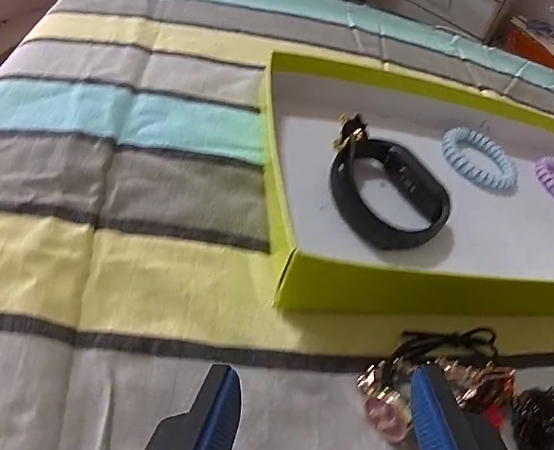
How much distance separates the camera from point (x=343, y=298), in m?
0.174 m
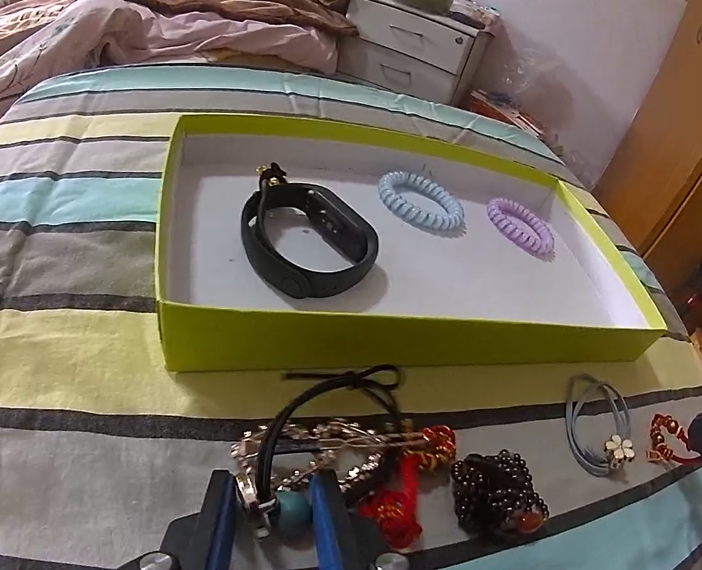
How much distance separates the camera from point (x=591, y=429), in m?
0.178 m
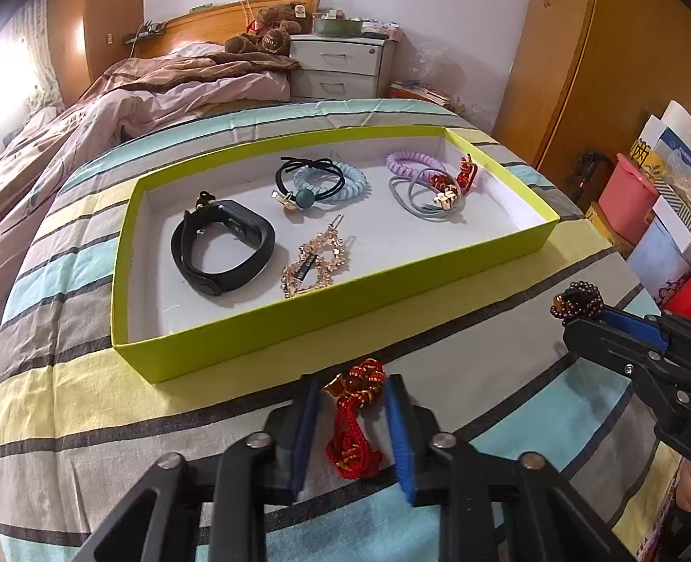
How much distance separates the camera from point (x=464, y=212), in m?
0.215 m
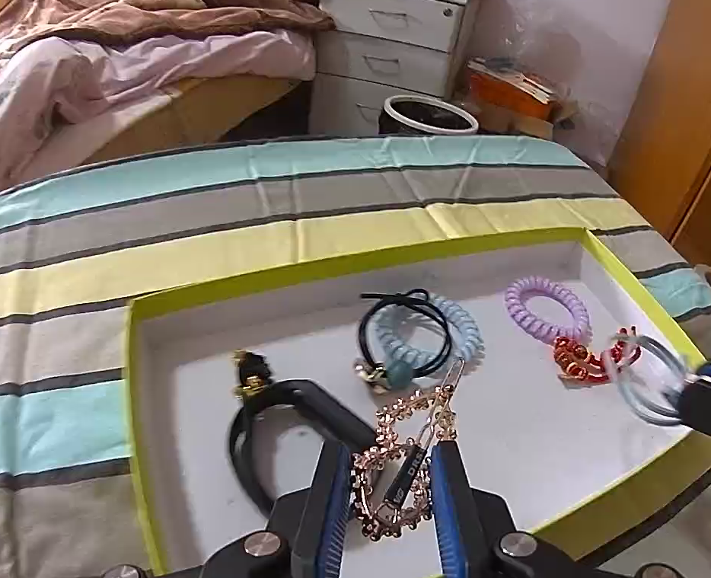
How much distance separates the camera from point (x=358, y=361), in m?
0.205 m
